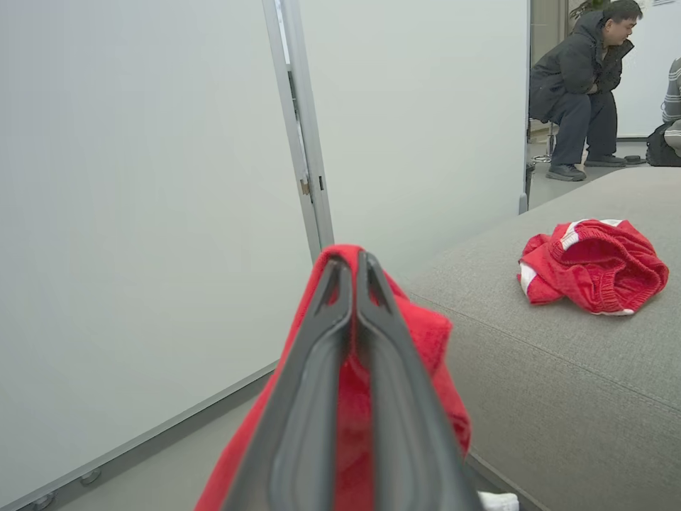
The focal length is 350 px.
Is point (200, 353) located more distant from the camera compared to point (452, 99)? -> Nope
Find which of point (456, 37) and point (503, 98) lies farther from the camera. -> Point (503, 98)
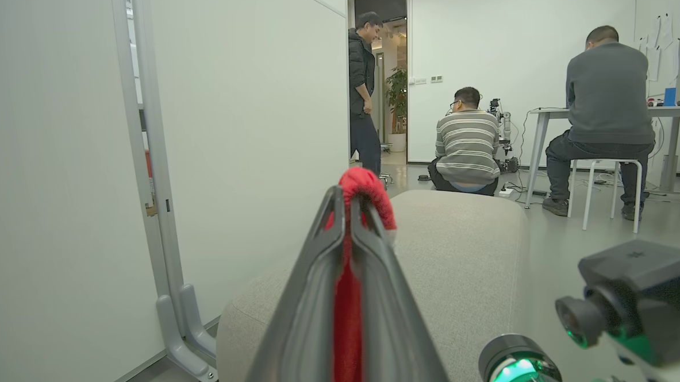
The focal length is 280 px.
Is point (212, 29) located more distant from the camera compared to point (496, 80)? -> Nope
Find which of point (265, 60) and point (149, 103) lies farther from the camera. -> Point (265, 60)
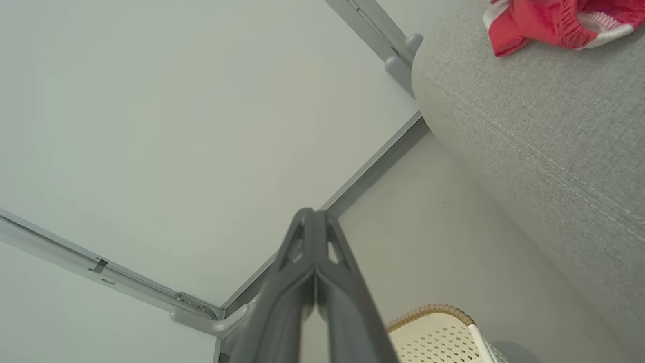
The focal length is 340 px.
Is point (602, 159) located more distant from the camera compared to point (128, 85)? -> Nope
Find which of point (471, 38) and point (127, 12) lies farther from the camera. -> Point (127, 12)
